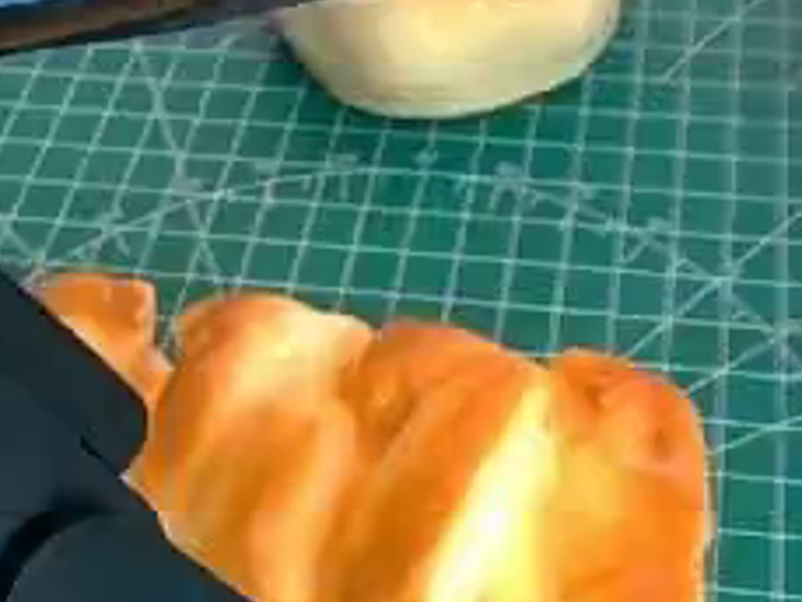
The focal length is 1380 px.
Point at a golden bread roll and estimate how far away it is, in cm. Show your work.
Pixel: (432, 43)
Edge pixels: (288, 43), (607, 43)
Apparent size = 607 - 288 = 319 px
Actual size ≈ 6.1 cm
Depth = focal length · actual size / apparent size = 1380 · 6.1 / 319 = 26.4 cm
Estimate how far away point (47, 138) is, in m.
0.275
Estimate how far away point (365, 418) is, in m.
0.180
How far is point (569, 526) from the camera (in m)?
0.170
